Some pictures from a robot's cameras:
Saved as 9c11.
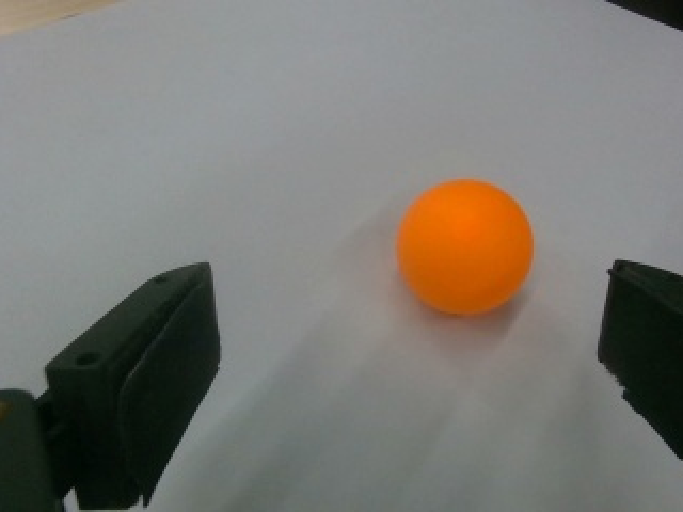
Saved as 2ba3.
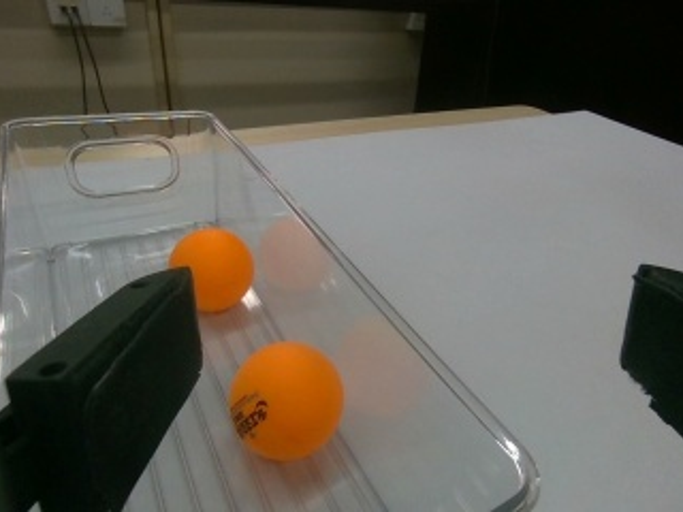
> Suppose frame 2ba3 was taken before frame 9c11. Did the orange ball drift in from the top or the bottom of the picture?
the bottom
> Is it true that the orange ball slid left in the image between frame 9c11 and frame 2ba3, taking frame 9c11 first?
yes
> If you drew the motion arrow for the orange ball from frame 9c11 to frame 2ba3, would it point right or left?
left
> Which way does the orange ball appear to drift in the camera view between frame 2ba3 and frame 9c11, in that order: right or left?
right
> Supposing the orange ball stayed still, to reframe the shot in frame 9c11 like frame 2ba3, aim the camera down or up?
up
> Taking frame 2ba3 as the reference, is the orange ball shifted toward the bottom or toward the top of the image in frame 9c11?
toward the top
